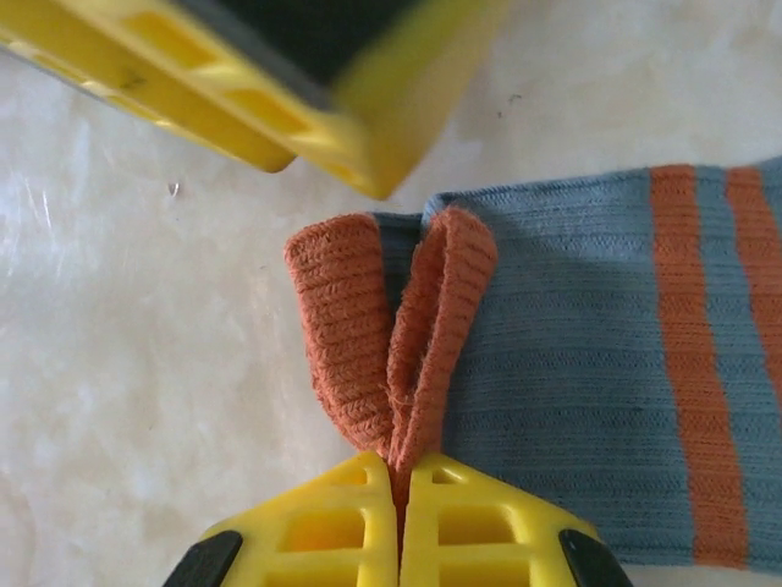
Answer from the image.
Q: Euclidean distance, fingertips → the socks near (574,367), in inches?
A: Something like 2.0 inches.
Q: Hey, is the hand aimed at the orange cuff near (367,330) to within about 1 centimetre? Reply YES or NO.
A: NO
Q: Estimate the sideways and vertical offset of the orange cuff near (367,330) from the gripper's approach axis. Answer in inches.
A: Go 0.2 inches left and 0.9 inches up.
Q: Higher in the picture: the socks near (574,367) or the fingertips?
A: In the picture, the socks near (574,367) appears higher than the fingertips.
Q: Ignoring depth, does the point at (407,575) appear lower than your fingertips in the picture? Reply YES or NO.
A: YES.
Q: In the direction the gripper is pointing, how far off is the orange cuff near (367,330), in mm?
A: 19 millimetres forward.
